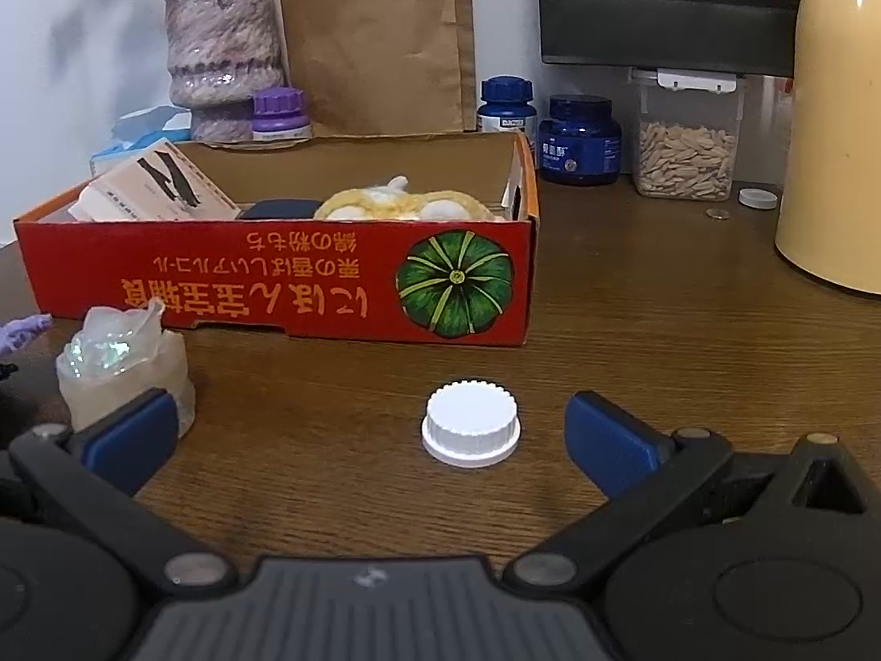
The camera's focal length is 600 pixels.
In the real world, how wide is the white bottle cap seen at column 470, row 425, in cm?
4.0 cm

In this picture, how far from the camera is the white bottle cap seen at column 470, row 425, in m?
0.222 m

